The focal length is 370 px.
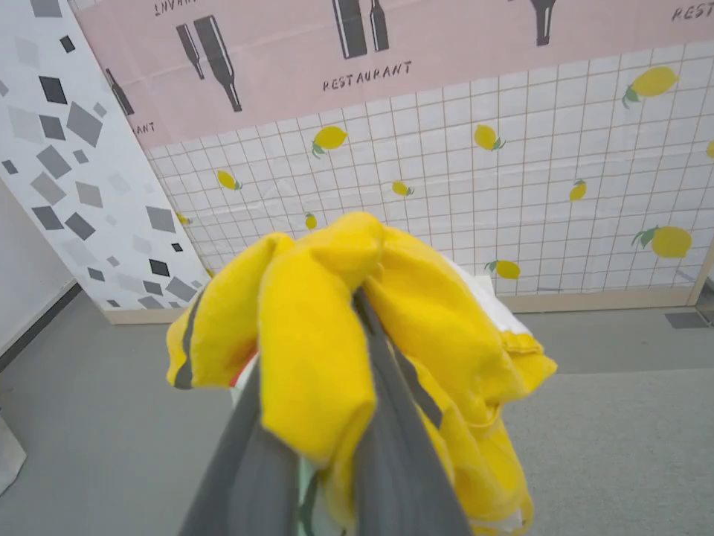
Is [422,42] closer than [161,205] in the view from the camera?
Yes

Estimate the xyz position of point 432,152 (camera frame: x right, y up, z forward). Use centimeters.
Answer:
(15.5, 24.1, 77.0)

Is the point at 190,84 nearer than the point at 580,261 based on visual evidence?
Yes

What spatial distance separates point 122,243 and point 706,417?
1240 mm

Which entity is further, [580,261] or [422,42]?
[580,261]

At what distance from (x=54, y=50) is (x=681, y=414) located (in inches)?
47.21

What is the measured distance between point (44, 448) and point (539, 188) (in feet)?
4.759

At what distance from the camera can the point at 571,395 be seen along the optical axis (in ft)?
1.501

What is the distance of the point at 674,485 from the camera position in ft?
1.187

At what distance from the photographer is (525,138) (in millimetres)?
738

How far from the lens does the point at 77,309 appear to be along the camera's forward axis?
1.406 meters

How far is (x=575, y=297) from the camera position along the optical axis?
96.7 cm

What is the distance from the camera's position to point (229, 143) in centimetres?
78.7

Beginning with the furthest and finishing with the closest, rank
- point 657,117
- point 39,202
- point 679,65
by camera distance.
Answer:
point 39,202, point 657,117, point 679,65

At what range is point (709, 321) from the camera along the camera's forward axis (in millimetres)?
912

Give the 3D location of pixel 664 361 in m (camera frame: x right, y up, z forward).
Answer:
(0.664, -0.202, 0.847)

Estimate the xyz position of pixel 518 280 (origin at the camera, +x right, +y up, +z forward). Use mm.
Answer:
(399, -29, 954)

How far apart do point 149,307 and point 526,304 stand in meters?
1.168

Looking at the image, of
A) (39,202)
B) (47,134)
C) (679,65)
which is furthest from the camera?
(39,202)

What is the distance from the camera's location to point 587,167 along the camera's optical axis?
30.00 inches

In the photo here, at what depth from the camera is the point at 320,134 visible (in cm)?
76.1

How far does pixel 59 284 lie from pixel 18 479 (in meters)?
0.839

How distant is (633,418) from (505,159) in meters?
0.517
